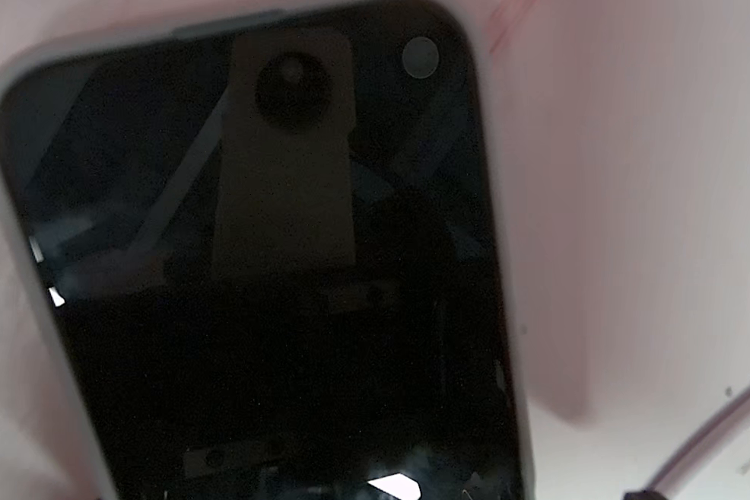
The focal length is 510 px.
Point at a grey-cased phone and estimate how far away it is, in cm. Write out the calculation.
Location: (269, 288)
Edges: (78, 394), (508, 333)
Apparent size = sqrt((508 - 78)**2 + (394 - 333)**2) = 434 px
Physical size ~ 7.5 cm
Distance from the camera = focal length * physical size / apparent size = 510 * 7.5 / 434 = 8.8 cm
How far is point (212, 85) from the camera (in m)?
0.081
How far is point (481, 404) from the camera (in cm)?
9.8
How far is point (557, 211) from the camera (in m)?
0.098
